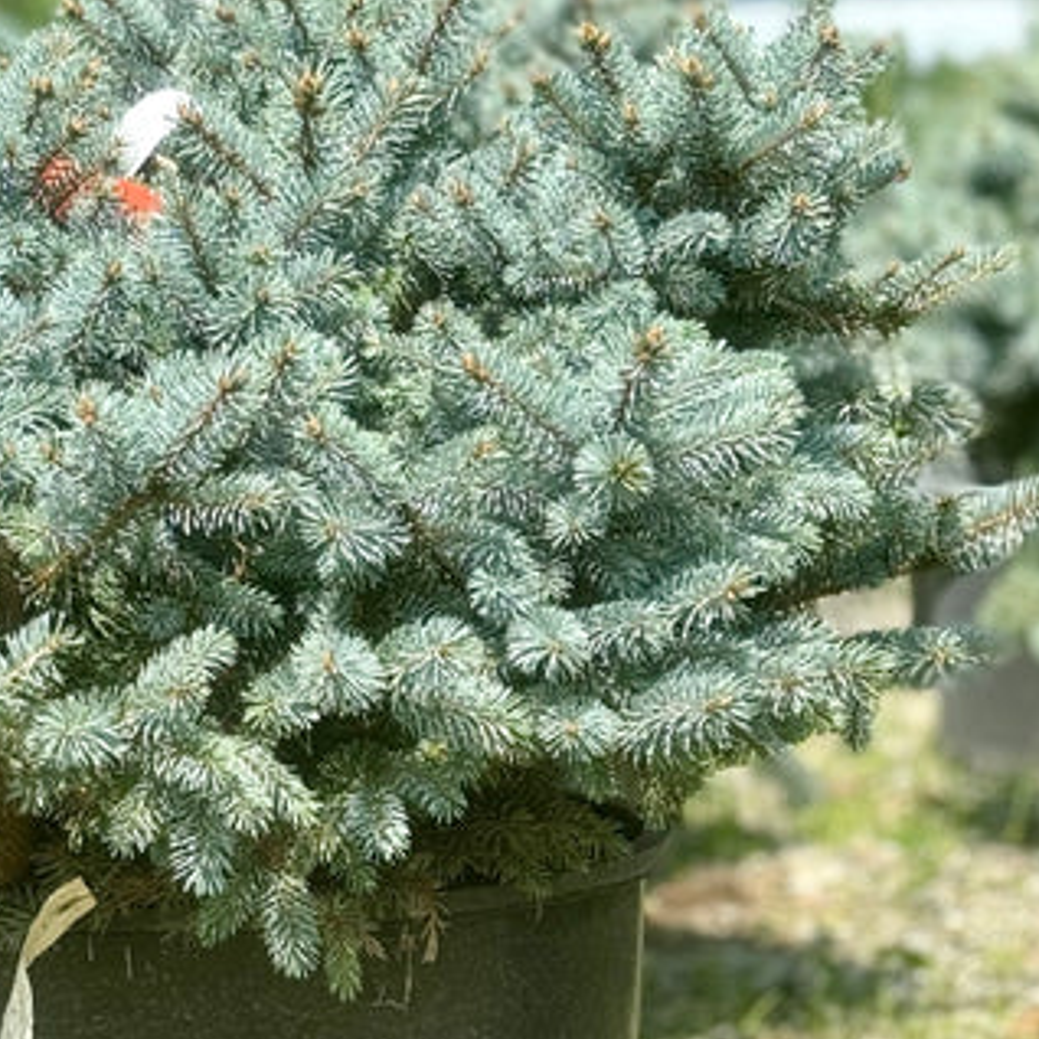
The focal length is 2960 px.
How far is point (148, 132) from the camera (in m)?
2.582
